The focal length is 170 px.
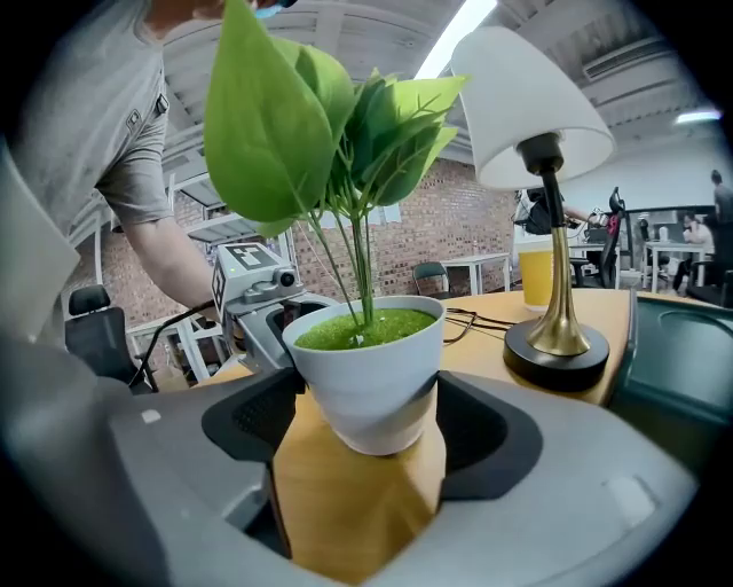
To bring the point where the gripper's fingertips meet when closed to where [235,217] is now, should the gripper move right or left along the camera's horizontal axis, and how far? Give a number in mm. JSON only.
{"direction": "left", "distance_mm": 993}

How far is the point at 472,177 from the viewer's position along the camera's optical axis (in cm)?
247.2

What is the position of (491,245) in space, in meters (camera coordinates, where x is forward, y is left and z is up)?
(2.642, -2.333, 0.758)

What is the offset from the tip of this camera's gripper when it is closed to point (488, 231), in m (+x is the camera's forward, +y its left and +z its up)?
(2.501, -2.262, 1.071)

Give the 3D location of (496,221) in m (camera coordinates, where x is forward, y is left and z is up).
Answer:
(2.663, -2.529, 1.246)

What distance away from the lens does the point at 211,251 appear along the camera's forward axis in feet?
5.144

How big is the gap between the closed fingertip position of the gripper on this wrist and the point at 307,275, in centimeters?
198.7

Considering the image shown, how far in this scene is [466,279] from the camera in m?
2.475

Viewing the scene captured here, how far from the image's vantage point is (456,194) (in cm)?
239.3

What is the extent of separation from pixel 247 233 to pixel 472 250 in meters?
3.171

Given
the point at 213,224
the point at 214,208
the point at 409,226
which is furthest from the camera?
the point at 409,226

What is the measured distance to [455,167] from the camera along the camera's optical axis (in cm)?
236.6

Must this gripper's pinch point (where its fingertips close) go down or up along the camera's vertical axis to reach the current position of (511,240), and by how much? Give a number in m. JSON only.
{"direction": "up", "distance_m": 1.024}

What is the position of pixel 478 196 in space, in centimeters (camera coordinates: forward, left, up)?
(251.7, -205.3, 161.5)

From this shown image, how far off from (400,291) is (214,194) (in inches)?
96.61

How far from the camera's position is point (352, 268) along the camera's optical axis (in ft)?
6.901

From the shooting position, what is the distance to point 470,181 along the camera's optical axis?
2.458 m

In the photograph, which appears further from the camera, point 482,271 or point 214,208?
point 482,271

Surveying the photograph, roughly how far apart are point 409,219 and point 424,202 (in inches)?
15.29

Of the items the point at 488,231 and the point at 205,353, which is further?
the point at 488,231

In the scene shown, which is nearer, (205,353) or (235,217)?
(235,217)

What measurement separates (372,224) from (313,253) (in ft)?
2.726

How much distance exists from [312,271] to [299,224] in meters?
0.573

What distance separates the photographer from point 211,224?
105.6 cm

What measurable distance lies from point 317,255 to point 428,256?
1.509 metres

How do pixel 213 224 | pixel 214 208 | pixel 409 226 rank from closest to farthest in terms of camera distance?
pixel 213 224 < pixel 214 208 < pixel 409 226

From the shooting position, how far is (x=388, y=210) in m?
2.151
